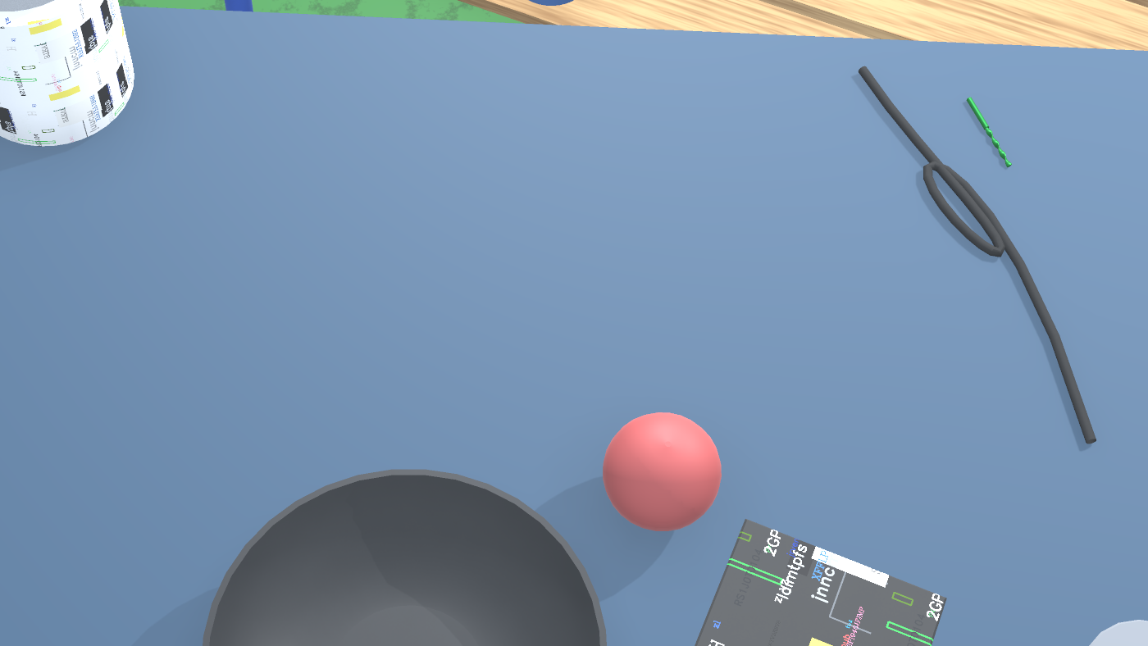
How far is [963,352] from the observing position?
0.938 metres

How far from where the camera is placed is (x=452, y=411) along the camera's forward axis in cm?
90.1

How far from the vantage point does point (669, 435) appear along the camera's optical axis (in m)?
0.838

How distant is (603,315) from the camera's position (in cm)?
93.7

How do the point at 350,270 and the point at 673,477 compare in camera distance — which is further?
the point at 350,270

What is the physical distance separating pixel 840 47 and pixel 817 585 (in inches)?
18.95

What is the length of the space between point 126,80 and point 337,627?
334 mm

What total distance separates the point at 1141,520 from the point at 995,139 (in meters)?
0.237

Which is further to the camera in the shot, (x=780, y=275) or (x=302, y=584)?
(x=780, y=275)

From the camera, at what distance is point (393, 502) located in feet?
2.768

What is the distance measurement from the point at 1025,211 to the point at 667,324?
0.216 metres

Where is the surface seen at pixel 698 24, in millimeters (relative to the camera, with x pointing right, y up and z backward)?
(135, 325, -1953)

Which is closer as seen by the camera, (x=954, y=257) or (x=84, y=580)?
(x=84, y=580)

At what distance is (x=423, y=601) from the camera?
84.3 cm

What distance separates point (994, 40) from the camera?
5.790 ft

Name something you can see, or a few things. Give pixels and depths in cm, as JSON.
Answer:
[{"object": "ball", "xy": [662, 471], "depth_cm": 83.1}]

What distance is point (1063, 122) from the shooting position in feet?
3.356

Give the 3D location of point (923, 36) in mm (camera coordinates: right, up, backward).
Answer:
(343, 281, -1762)
